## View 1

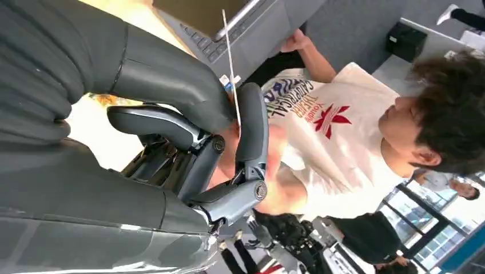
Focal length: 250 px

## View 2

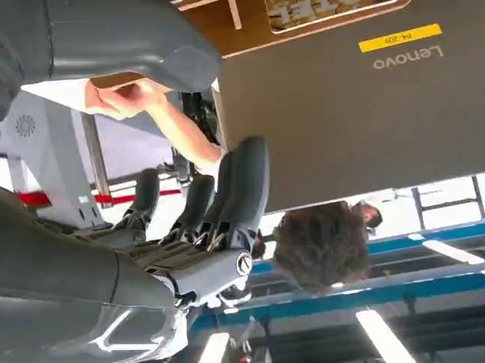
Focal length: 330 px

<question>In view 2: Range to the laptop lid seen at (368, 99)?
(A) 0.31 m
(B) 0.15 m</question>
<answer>(A)</answer>
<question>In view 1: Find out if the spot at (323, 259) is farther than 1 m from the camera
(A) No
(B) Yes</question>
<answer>(B)</answer>
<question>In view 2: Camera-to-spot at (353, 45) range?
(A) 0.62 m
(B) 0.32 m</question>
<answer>(B)</answer>
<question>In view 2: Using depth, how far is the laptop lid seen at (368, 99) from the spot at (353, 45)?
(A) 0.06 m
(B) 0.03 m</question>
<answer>(A)</answer>
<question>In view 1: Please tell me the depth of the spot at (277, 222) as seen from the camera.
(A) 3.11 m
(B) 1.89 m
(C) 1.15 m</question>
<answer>(B)</answer>
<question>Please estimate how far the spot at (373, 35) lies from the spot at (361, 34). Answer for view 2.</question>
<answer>0.01 m.</answer>
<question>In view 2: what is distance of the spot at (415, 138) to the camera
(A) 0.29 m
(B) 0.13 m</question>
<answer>(A)</answer>
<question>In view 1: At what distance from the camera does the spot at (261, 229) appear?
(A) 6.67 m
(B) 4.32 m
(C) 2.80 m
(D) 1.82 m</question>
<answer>(D)</answer>
